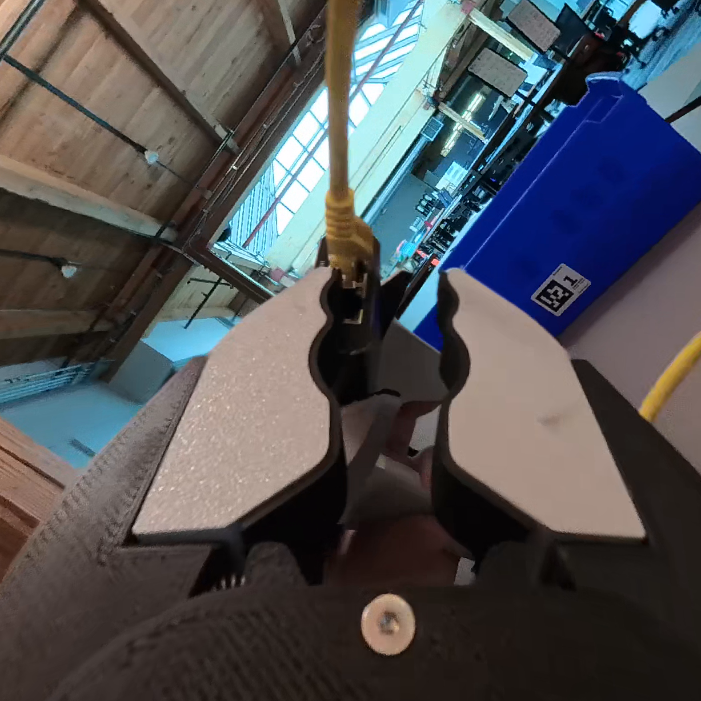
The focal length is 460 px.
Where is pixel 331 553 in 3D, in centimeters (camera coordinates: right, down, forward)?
(-0.6, 8.3, 20.5)

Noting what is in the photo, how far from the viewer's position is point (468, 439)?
0.077m

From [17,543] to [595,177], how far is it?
2.985ft

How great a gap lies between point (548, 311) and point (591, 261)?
54 millimetres

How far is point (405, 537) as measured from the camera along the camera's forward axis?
189mm

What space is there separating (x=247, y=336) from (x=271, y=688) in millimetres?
65

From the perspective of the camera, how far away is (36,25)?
2.719 m

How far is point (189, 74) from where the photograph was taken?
163.02 inches

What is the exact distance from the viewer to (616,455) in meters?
0.072

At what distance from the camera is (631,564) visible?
0.196 feet

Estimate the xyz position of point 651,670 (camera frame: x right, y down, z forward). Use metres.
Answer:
(0.031, 0.032, 0.048)

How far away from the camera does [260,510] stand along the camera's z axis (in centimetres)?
6.9

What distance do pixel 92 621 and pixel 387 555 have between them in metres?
0.153

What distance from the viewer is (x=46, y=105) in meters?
3.177

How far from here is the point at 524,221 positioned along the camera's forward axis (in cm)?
33.6

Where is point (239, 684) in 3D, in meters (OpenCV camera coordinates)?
(-0.010, 0.032, 0.050)
